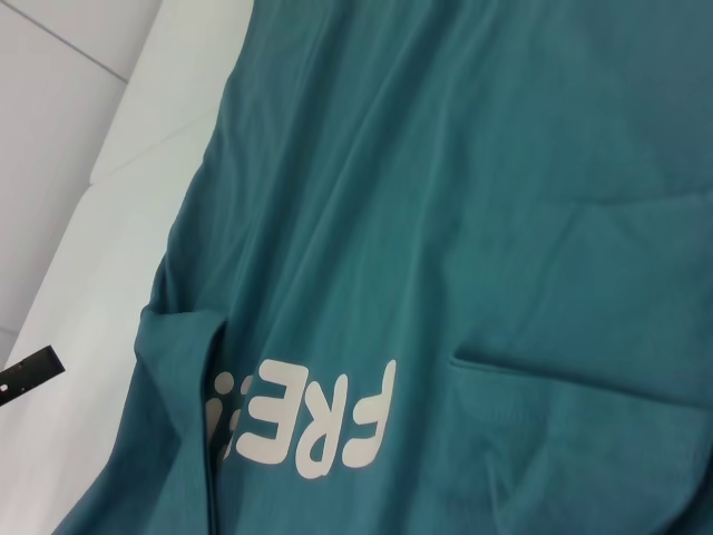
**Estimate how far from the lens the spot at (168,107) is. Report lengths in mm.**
It's about 800 millimeters away.

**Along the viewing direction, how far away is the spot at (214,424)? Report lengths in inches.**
I'd say 15.2 inches.

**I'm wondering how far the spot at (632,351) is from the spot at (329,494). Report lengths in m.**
Estimated: 0.150 meters.

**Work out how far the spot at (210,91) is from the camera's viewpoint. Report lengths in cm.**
Close to 71.8 centimeters.

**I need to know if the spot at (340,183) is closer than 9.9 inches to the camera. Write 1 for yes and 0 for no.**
0

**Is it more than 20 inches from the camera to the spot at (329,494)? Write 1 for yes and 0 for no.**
0

